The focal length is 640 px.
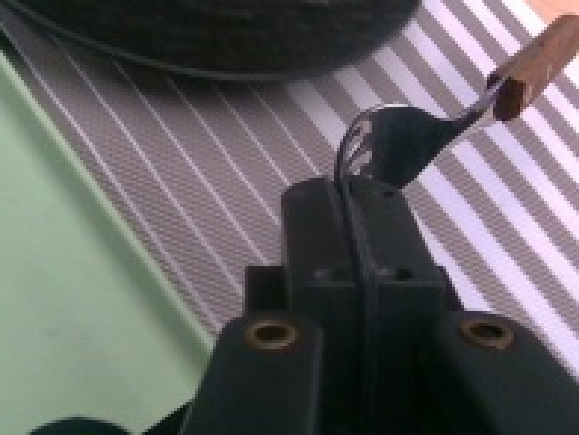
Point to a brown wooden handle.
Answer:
(542, 63)

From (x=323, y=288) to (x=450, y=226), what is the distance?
6.54 inches

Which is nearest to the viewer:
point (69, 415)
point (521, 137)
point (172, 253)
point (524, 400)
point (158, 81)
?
point (524, 400)

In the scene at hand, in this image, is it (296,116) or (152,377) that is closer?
(152,377)

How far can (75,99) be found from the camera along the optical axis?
20.7 centimetres

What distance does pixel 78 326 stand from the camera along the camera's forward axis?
0.176m

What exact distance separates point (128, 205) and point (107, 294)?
1.20 inches

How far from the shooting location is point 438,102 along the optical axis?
10.40 inches

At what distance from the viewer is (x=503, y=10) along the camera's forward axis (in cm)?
30.7

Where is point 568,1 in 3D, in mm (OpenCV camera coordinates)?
(150, -116, 343)

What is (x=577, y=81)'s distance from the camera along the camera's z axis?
0.993 ft

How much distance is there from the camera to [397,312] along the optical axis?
8.2 centimetres

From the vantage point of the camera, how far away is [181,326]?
0.179 meters

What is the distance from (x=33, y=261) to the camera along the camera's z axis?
0.178m

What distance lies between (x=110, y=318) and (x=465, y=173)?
0.147 m

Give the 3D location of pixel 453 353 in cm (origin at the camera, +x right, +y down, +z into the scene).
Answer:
(1.8, 1.5, 7.1)

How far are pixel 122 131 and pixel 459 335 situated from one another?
0.158 m

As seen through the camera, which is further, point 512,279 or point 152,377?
point 512,279
